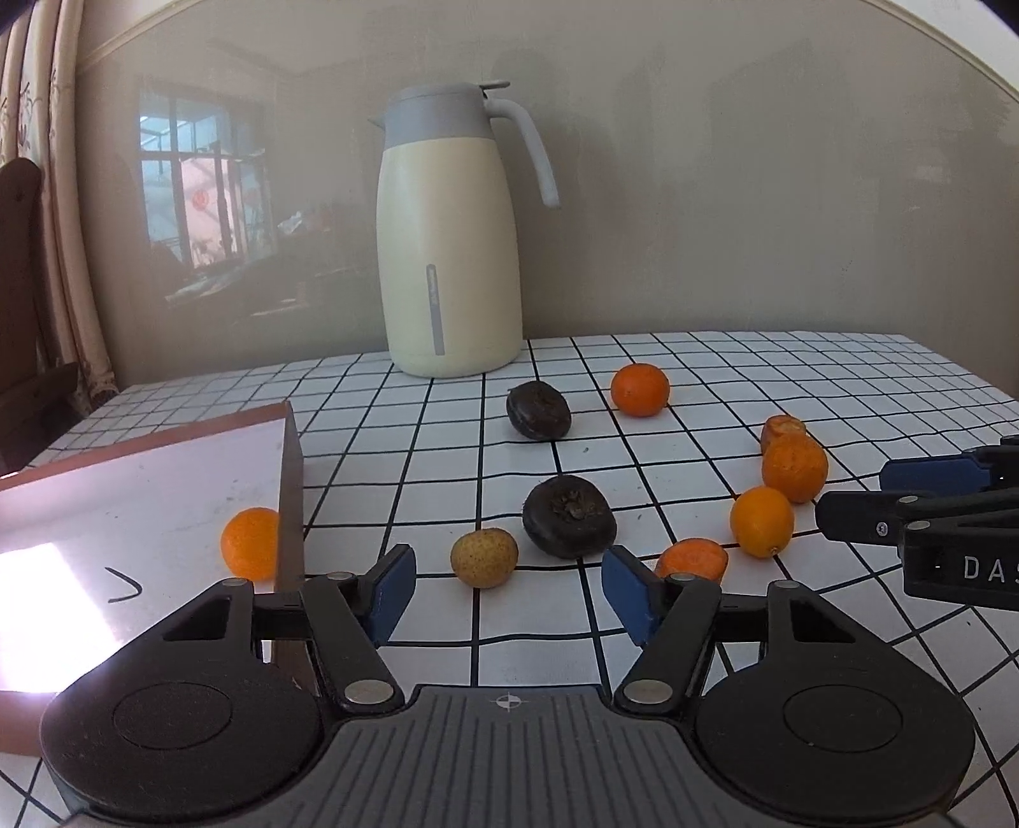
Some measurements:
Which has the lower depth value, the brown box located at (128,485) or the cream thermos jug located at (449,255)?
Answer: the brown box
For this image, determine the depth of the dark fruit located at (569,516). Report lengths in centimetres. A rough figure will do.
Answer: 21 centimeters
I'd like to know the width of the small yellow-brown fruit located at (484,558). Report lengths in centimetres. A rough figure will do.
Answer: 3 centimeters
Distance of the small yellow-brown fruit located at (484,558) from the lens in centimetres? A rough figure will do.
Answer: 19 centimeters
